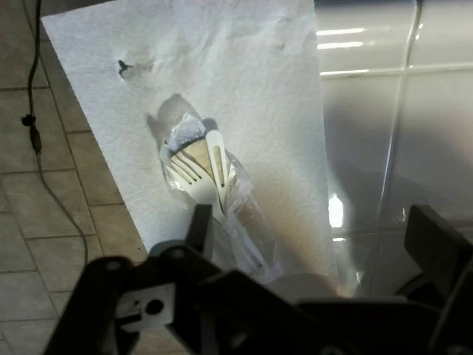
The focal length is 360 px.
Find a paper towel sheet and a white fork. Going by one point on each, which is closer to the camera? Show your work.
Paper towel sheet: pixel (219, 54), depth ≈ 25.5 cm
White fork: pixel (192, 178), depth ≈ 29.9 cm
Compare the depths: 25.5 < 29.9
Answer: paper towel sheet
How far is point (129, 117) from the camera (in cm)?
26.7
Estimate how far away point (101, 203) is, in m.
1.398
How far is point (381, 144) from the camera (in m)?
0.301
